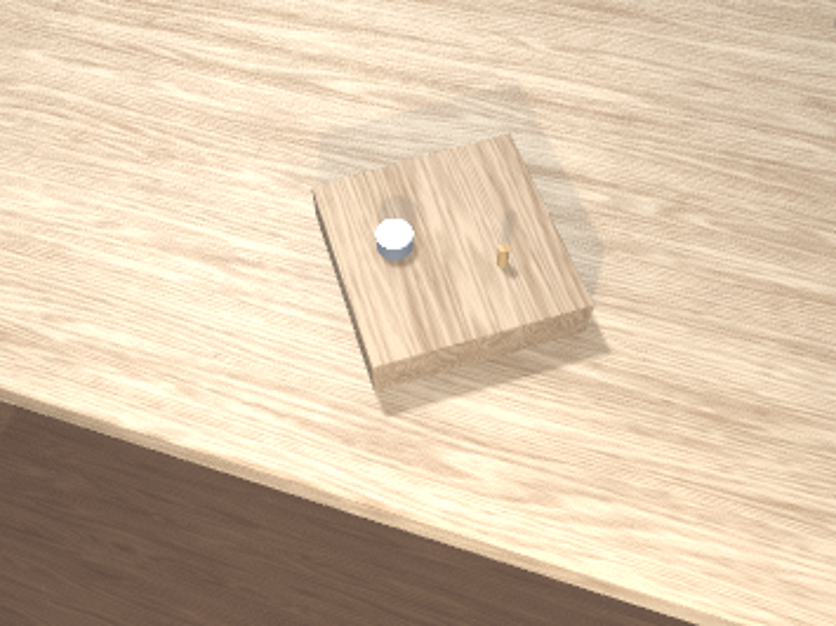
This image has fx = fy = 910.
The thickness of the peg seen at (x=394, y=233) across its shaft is 0.8 in.
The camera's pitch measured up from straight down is 30°.
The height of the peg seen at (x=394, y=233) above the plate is 0.5 in.
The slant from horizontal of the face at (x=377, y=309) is 0°.
